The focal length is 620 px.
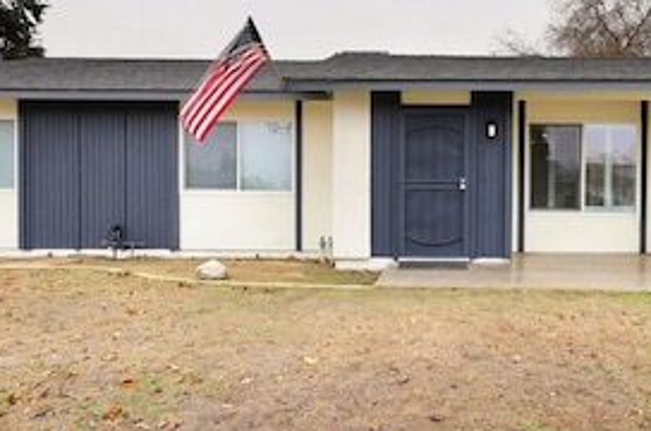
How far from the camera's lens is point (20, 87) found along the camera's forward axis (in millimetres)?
10555

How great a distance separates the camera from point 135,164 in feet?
35.3

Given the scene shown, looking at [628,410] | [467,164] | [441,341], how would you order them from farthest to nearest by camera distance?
[467,164]
[441,341]
[628,410]

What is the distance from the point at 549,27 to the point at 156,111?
70.8ft

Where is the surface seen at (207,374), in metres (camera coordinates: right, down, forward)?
(-0.73, 1.04, 4.33)

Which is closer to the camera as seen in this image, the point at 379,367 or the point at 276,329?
the point at 379,367

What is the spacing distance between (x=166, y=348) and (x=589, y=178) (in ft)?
25.0

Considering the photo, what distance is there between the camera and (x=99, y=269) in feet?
30.2

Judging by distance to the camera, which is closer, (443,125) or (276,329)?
(276,329)

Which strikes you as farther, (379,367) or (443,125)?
(443,125)

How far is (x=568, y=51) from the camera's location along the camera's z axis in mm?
26176

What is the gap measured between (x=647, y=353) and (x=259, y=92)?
7.17m

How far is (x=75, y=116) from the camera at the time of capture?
10.9 metres

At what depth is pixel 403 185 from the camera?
29.8 ft

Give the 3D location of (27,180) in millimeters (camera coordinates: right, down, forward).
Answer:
(-4632, -577, 11017)

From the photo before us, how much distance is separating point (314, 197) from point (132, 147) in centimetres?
304

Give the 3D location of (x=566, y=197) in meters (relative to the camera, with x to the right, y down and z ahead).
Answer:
(4.13, -0.30, 10.05)

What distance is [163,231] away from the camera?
1072cm

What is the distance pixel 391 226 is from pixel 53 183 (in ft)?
18.4

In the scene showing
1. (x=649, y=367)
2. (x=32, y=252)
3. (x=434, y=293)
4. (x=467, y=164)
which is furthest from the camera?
(x=32, y=252)

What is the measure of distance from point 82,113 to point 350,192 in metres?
4.72

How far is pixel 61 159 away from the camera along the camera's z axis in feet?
35.9

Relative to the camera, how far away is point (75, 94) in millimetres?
10358
